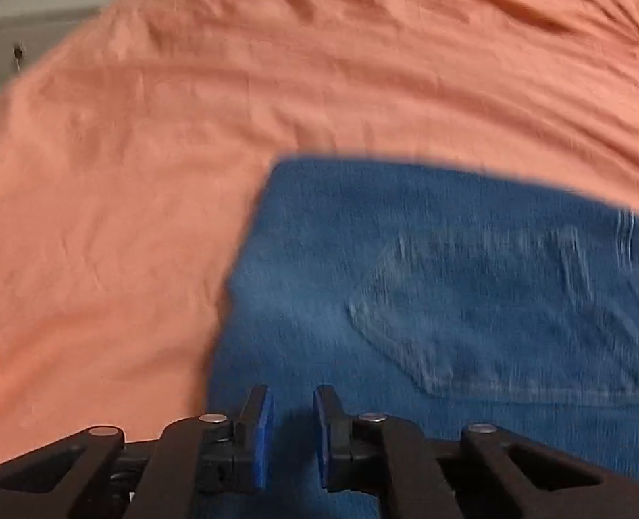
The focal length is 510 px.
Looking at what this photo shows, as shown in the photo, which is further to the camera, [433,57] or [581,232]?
[433,57]

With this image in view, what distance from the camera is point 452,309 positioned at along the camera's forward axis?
0.740 ft

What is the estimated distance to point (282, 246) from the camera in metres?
0.254

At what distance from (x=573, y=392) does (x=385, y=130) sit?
0.814 feet

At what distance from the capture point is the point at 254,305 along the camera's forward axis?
0.221m

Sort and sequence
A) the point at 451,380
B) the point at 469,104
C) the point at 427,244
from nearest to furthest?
1. the point at 451,380
2. the point at 427,244
3. the point at 469,104

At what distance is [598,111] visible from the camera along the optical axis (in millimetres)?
504

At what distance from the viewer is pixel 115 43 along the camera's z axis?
47.0 centimetres

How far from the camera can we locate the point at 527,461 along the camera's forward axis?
0.278 ft

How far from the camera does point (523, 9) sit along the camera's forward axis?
2.348 feet

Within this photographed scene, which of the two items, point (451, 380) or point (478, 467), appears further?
point (451, 380)

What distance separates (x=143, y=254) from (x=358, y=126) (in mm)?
202

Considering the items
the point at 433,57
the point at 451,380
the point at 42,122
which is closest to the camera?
the point at 451,380

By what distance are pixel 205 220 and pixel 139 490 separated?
217 mm

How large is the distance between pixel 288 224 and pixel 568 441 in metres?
0.174

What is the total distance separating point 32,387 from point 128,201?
0.132 metres

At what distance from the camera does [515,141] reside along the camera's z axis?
408 mm

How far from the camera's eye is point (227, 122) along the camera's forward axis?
1.174 ft

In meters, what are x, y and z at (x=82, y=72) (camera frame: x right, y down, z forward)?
(-0.218, -0.177, 0.410)

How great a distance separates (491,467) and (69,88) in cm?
44.4

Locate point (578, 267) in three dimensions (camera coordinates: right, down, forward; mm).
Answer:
(143, 4, 252)

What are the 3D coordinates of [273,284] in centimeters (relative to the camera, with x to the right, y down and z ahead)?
(-2.1, 1.1, 23.4)

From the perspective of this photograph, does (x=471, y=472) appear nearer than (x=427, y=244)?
Yes
